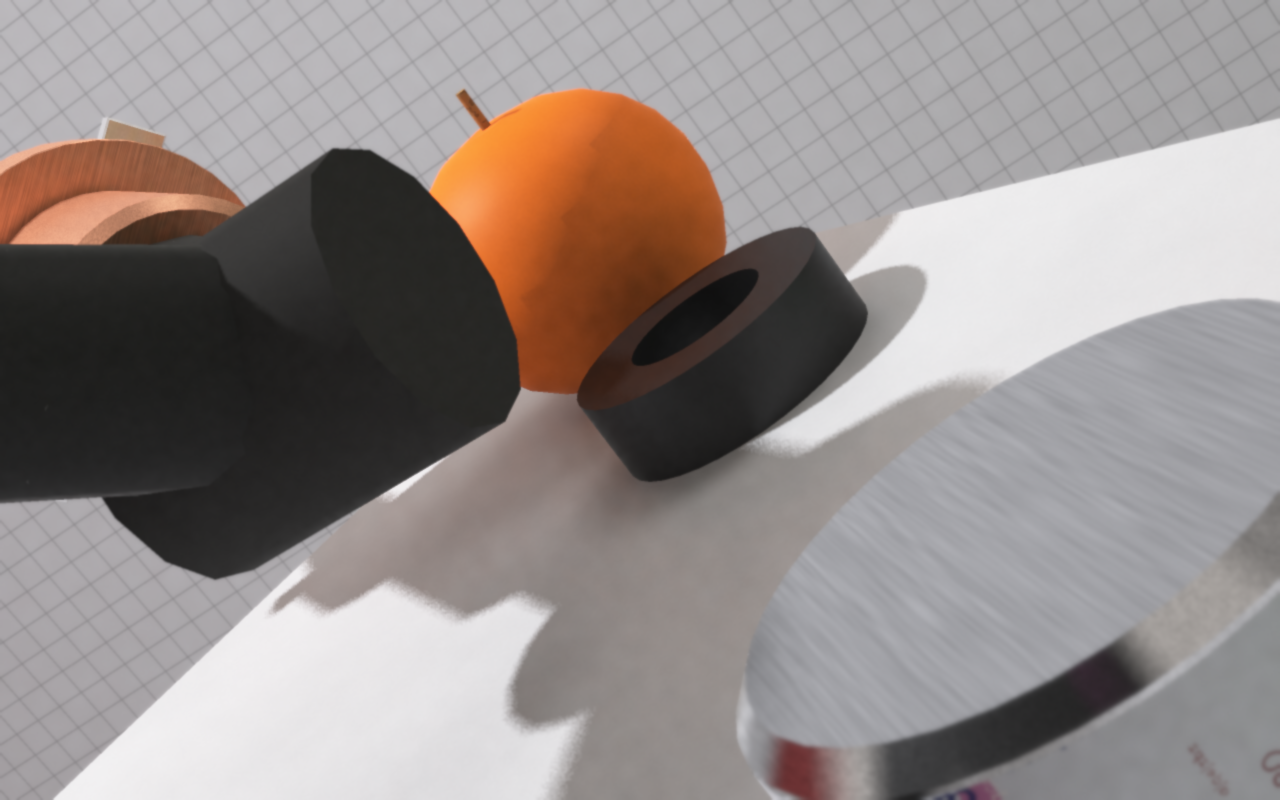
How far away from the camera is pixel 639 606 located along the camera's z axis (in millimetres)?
413

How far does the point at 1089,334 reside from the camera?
0.387 metres

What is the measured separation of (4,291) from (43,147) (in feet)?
0.610

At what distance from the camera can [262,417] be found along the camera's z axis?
38.2cm

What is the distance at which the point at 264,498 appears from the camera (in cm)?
39.3

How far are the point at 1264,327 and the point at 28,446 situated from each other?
19.7 cm

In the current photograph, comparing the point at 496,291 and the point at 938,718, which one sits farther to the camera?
the point at 496,291

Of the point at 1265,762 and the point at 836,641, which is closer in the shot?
the point at 1265,762

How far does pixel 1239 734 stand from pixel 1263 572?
16 millimetres

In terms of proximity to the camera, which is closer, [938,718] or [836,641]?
[938,718]

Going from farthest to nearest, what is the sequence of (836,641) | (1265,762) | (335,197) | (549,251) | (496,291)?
(549,251)
(496,291)
(335,197)
(836,641)
(1265,762)

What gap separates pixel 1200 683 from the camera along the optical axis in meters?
0.222

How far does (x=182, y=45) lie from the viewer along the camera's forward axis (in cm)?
266.1

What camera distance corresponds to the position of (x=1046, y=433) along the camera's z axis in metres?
0.274

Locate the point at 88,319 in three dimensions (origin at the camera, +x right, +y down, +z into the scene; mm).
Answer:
(-88, -13, 367)

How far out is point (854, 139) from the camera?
2653 mm

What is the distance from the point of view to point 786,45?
2617 millimetres

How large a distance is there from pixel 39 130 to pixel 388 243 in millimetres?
2427

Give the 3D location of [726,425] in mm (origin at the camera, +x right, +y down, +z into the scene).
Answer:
(17, 5, 448)

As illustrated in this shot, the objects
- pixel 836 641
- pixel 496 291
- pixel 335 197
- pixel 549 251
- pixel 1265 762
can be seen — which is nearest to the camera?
pixel 1265 762

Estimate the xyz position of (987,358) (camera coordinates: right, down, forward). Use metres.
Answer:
(0.062, -0.007, 0.407)

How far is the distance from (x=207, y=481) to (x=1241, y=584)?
21.3 cm
